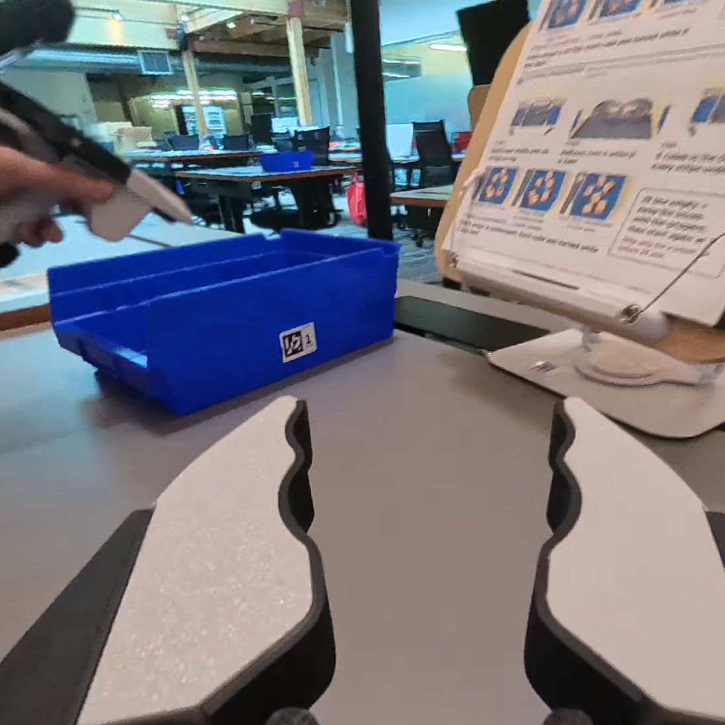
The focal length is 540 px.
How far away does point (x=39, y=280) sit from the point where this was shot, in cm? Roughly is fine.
95

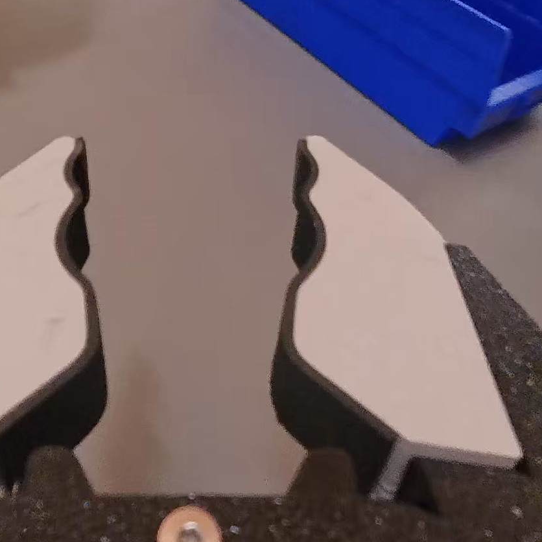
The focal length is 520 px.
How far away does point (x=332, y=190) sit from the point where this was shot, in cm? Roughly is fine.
10

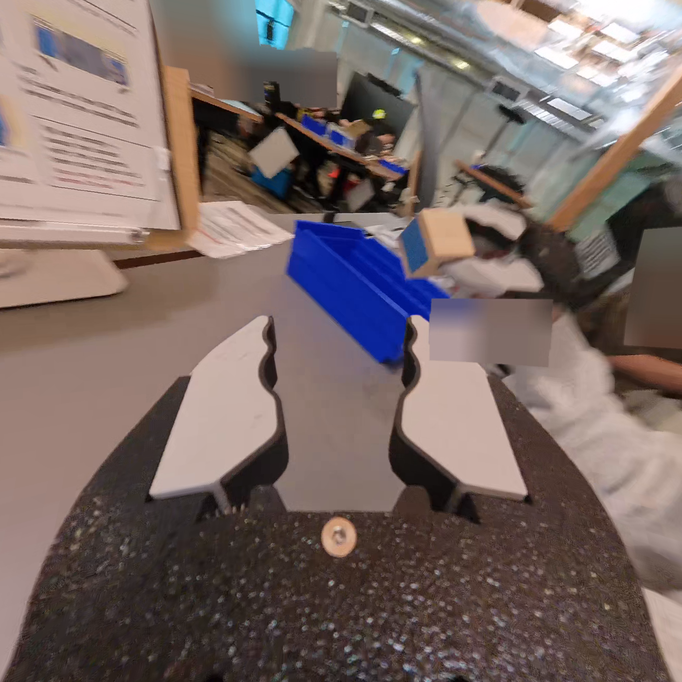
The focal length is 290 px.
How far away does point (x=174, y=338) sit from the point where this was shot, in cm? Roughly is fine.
33

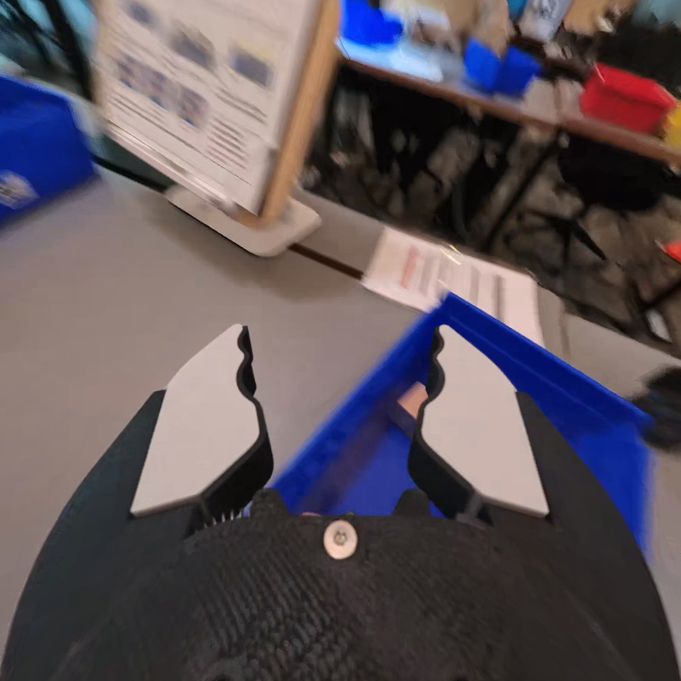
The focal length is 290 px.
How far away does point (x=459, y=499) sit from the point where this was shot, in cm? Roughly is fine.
6

